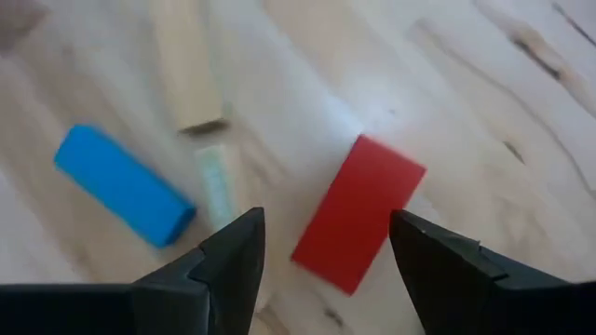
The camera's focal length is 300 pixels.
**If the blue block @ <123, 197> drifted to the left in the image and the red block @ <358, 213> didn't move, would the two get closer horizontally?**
No.

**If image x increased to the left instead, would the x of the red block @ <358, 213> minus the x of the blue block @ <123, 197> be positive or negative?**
Negative.

